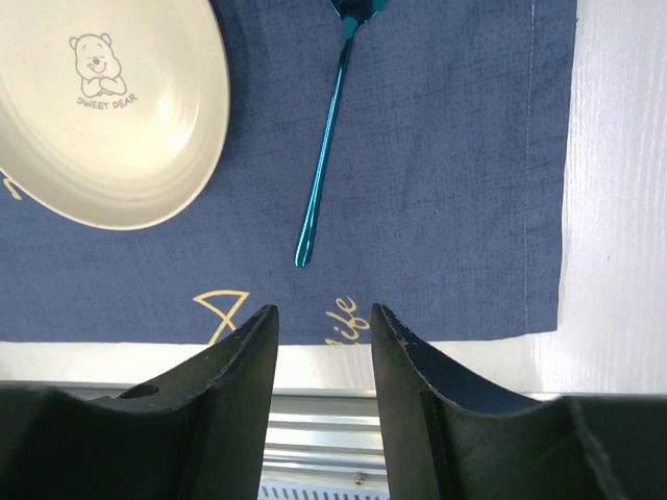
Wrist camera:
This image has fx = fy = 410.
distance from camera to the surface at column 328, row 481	39.6 cm
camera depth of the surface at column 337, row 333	31.6 cm
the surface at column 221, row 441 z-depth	7.0 cm
